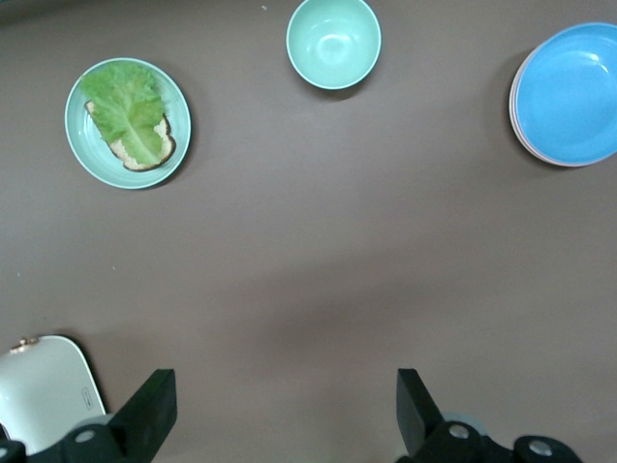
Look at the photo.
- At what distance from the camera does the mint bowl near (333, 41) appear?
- approx. 57.0 cm
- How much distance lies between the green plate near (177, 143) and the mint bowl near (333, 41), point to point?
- approx. 29.1 cm
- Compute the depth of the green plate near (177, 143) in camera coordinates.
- approx. 60.5 cm
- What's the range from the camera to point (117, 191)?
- approx. 62.6 cm
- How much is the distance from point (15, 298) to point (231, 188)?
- approx. 43.5 cm
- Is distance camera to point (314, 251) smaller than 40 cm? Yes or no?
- no
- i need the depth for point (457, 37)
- approx. 57.6 cm
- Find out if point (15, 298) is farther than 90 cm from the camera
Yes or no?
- no
